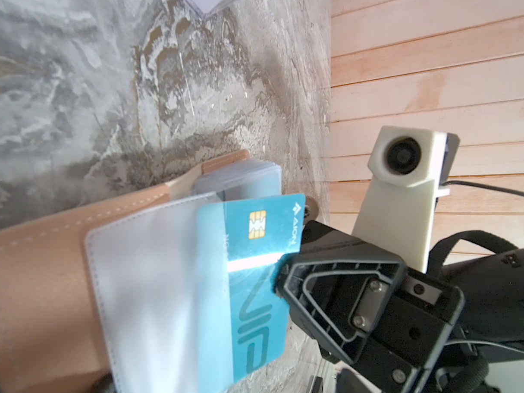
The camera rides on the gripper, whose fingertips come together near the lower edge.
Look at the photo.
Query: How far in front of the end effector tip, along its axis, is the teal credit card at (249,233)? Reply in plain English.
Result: About 4.4 centimetres.
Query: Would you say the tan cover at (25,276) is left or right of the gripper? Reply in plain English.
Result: Left, that's it.
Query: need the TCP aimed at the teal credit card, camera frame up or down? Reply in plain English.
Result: Move up in the image.
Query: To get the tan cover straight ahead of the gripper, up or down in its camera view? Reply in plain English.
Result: Should be up.
